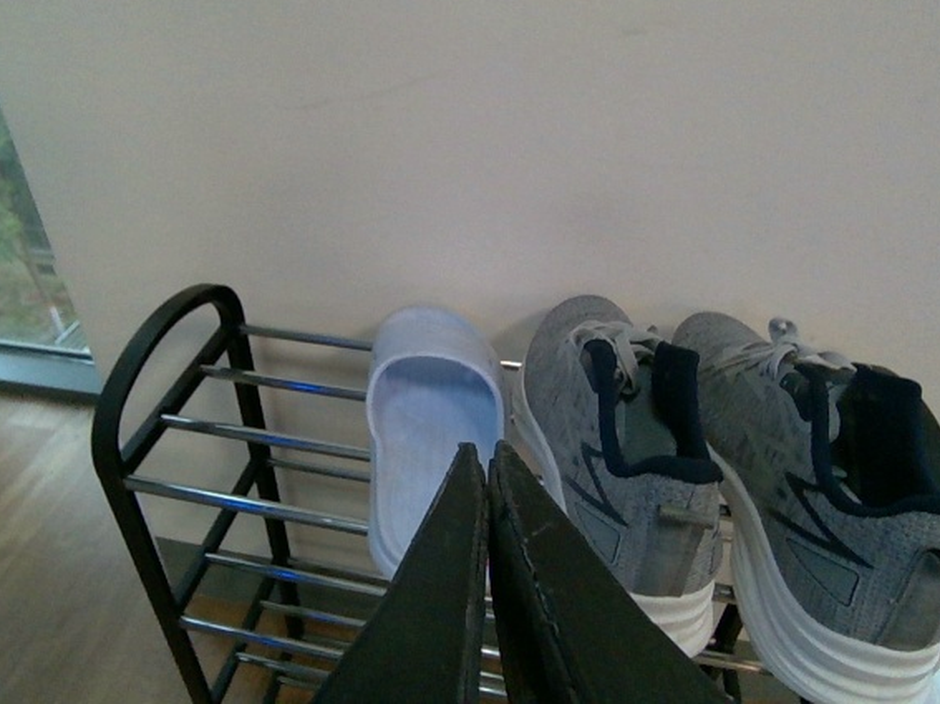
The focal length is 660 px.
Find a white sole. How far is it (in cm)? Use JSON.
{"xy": [828, 666], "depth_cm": 28.7}
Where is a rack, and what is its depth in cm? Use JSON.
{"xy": [272, 600], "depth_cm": 73.3}
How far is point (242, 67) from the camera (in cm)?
45.1
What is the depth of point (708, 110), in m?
0.41
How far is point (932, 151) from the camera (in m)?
0.40
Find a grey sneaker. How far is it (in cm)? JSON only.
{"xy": [847, 554], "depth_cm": 27.4}
